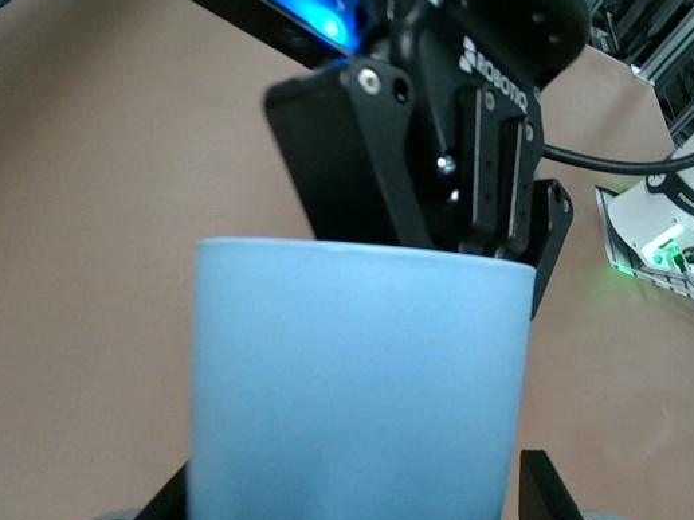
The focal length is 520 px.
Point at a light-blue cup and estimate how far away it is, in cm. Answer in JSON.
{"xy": [356, 378], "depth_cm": 9.5}
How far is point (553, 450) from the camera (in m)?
0.608
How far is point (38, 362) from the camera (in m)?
0.448
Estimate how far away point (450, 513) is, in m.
0.104
